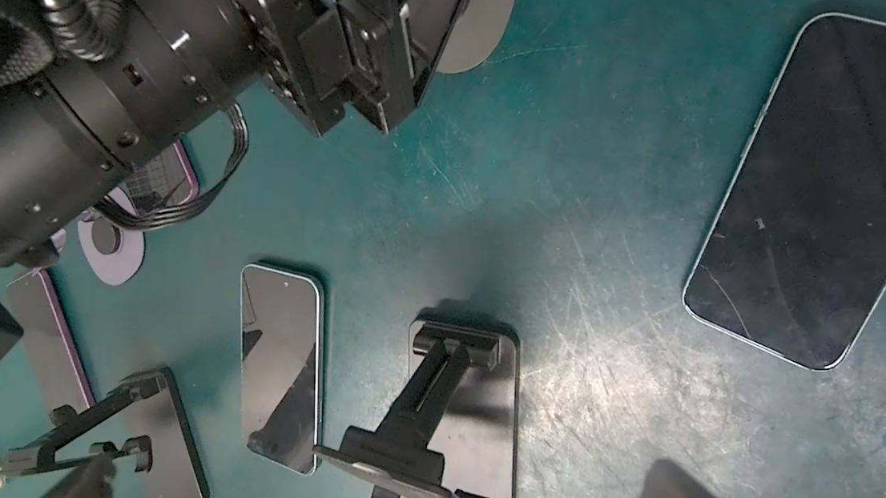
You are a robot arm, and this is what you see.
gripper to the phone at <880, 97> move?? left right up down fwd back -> 225 millimetres to the right / 15 millimetres up / 170 millimetres forward.
